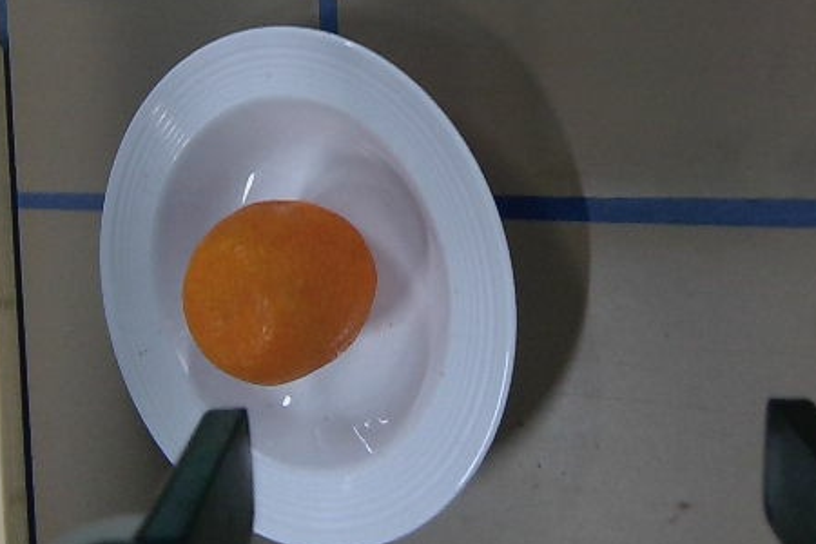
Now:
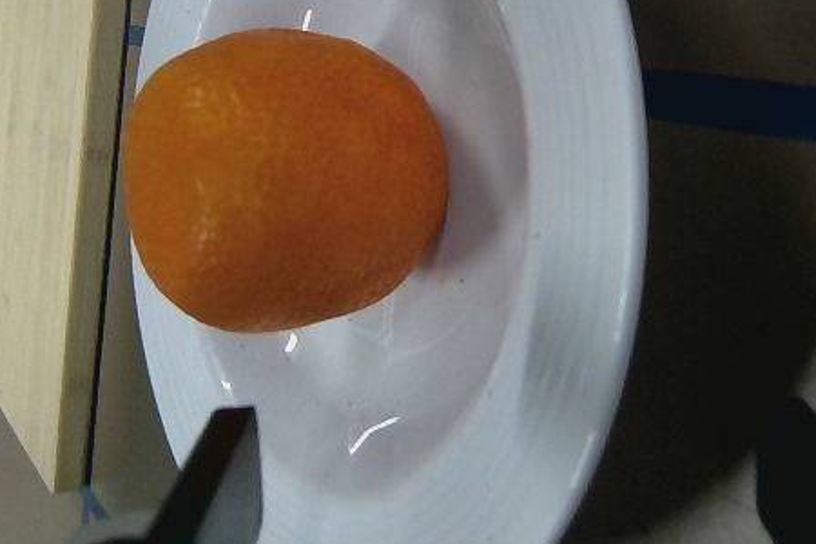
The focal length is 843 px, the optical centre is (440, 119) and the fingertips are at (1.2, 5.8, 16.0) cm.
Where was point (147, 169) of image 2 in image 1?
[220, 302]
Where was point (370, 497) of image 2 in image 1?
[372, 458]
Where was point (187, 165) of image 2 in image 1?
[254, 296]
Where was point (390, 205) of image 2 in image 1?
[359, 293]
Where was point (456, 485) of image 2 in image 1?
[434, 427]
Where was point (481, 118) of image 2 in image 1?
[386, 230]
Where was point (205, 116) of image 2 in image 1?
[259, 267]
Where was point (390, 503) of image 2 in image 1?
[390, 454]
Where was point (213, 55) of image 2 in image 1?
[246, 229]
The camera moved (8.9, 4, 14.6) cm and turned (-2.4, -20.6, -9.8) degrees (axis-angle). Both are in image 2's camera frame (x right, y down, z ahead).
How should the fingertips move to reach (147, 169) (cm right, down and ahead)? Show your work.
Same point in image 1: (220, 302)
Lens distortion: small
With the camera's turn undone = (220, 302) rotated by (2.4, 20.6, 9.8) degrees = (504, 247)
Parallax in x = 504 - 147 = 357 px
Pixels from centre = 504 - 440 = 64 px
Depth = (focal length * move right - pixels from centre * move ahead) / parallax = (843 * 8.9 - 64 * 14.6) / 357 = (7502.7 - 934.4) / 357 = 6568.3 / 357 = 18.4 cm
Right of the camera = (x - centre x) * depth / focal length = (147 - 440) * 18.4 / 843 = -6.4 cm
Down from the camera = (y - centre y) * depth / focal length = (169 - 119) * 18.4 / 843 = 1.1 cm
Offset = (right, down, depth) - fingertips = (-6.4, 1.1, 18.4) - (1.2, 5.8, 16.0) = (-7.6, -4.7, 2.4) cm
Between the fingers? no
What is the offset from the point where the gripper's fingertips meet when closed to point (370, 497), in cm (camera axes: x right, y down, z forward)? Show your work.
Same point in image 1: (372, 458)
Lens distortion: small
With the camera's turn undone = (372, 458) rotated by (2.4, 20.6, 9.8) degrees = (623, 435)
Parallax in x = 623 - 370 = 253 px
Pixels from centre = 623 - 440 = 183 px
Depth = (focal length * move right - pixels from centre * move ahead) / parallax = (843 * 8.9 - 183 * 14.6) / 253 = (7502.7 - 2671.8) / 253 = 4830.9 / 253 = 19.1 cm
Right of the camera = (x - centre x) * depth / focal length = (370 - 440) * 19.1 / 843 = -1.6 cm
Down from the camera = (y - centre y) * depth / focal length = (497 - 119) * 19.1 / 843 = 8.6 cm
Offset = (right, down, depth) - fingertips = (-1.6, 8.6, 19.1) - (1.2, 5.8, 16.0) = (-2.8, 2.8, 3.1) cm
Between the fingers? no
